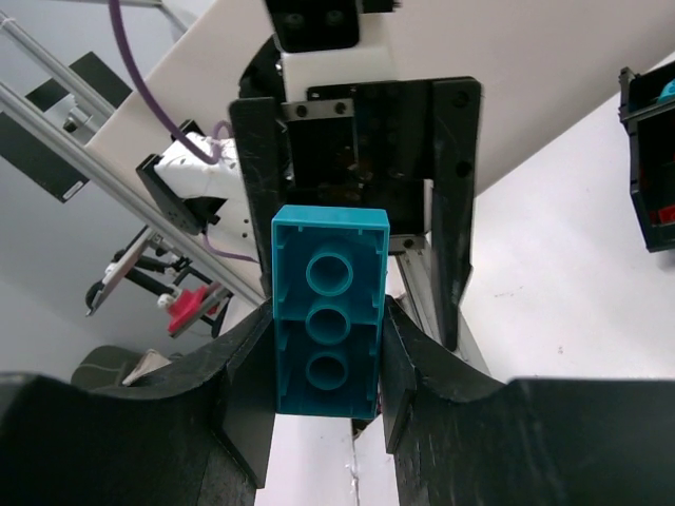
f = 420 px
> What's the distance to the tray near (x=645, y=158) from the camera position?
488 mm
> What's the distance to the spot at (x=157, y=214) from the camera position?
799 mm
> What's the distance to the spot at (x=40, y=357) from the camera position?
2406 mm
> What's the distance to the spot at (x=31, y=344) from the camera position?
2395 mm
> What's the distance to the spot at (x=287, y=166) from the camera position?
203 mm
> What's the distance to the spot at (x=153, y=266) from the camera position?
1434 mm
